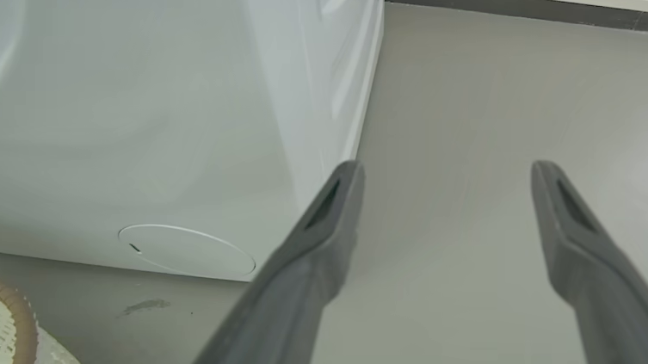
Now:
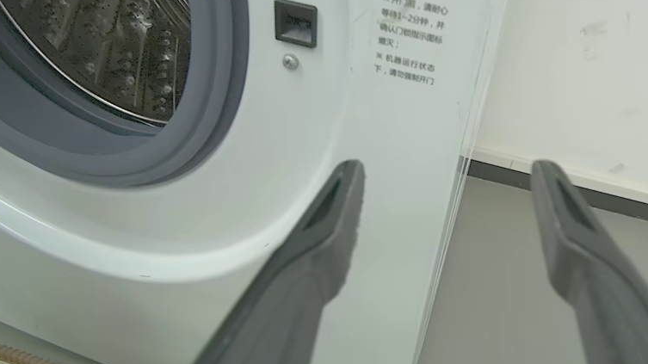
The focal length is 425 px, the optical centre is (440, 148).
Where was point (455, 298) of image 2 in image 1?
[385, 127]
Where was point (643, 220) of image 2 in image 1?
[584, 25]
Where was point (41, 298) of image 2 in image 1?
out of view
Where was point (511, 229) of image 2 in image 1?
[443, 51]
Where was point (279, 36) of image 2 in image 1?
out of view
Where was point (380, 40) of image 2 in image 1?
out of view
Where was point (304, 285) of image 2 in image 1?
on the gripper
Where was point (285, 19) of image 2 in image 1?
out of view
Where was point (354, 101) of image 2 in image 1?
out of view
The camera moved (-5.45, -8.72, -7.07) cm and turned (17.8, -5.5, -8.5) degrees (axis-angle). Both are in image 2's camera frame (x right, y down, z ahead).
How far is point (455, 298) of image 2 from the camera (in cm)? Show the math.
Same point in image 1: (385, 127)
Lens distortion: small
With the camera's turn undone = (385, 127) rotated by (-17.8, 5.5, 8.5) degrees = (419, 256)
Shift in y = 256 - 298 = -42 px
Pixels from centre = 256 - 148 = 108 px
Depth = (focal length * move down - pixels from centre * move ahead) / shift = (425 * (-8.72) - 108 * (-7.07)) / (-42) = (-3706 - (-763.56)) / (-42) = -2942.44 / (-42) = 70.1 cm
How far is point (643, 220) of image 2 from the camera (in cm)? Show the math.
Same point in image 1: (584, 25)
Lens distortion: small
With the camera's turn undone = (584, 25) rotated by (-17.8, 5.5, 8.5) degrees = (633, 183)
Shift in y = 183 - 220 = -37 px
Pixels from centre = 183 - 148 = 35 px
Depth = (focal length * move down - pixels from centre * move ahead) / shift = (425 * (-8.72) - 35 * (-7.07)) / (-37) = (-3706 - (-247.45)) / (-37) = -3458.55 / (-37) = 93.5 cm
